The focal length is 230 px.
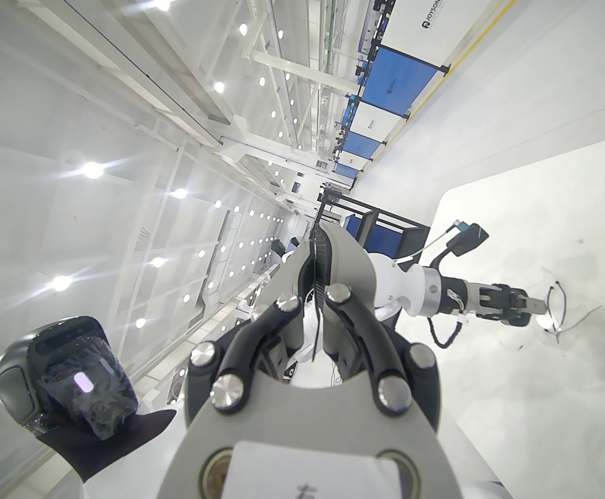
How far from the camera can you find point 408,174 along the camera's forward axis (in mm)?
3451

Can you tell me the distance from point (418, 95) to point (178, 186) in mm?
4571

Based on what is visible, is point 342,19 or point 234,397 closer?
point 234,397

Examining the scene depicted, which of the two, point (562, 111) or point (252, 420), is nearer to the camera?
point (252, 420)

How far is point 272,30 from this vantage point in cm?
419.1

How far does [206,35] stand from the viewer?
10.613 ft

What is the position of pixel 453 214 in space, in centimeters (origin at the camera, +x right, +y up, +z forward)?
(46.4, 8.6, 75.1)

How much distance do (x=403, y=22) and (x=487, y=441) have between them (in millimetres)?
4077

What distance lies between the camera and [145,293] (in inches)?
161.92

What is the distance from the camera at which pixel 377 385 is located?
61mm

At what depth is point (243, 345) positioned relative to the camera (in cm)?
7.3

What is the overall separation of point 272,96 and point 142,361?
6.82 m

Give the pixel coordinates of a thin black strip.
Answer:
(317, 328)

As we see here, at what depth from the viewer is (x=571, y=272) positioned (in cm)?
35.4

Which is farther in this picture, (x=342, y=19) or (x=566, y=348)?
(x=342, y=19)

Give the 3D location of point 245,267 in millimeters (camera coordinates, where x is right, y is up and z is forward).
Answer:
(-2006, -808, 6696)

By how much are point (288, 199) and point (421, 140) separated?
12.380 ft

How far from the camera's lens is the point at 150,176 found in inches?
135.59
